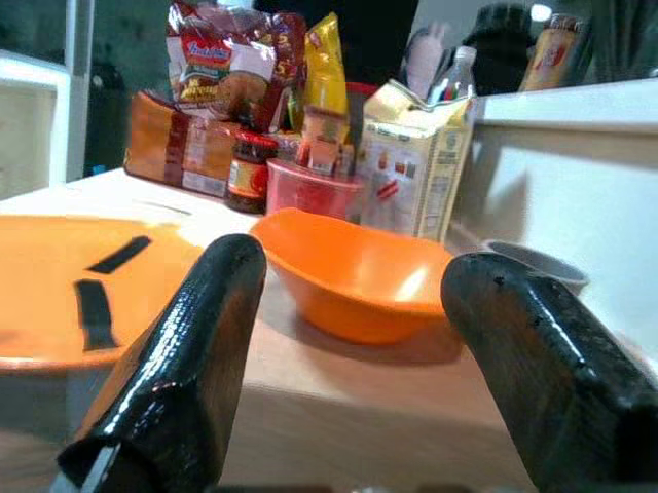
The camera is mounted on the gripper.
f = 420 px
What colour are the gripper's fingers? The gripper's fingers are black.
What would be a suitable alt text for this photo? A gripper with two black fingers reaches toward a bowl on a counter with packaged food behind it.
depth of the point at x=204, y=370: 59 mm
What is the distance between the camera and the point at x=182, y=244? 379 mm
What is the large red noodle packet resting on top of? An orange-brown package
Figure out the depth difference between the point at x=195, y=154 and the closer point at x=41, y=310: 375 mm
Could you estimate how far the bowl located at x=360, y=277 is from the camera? 411 mm
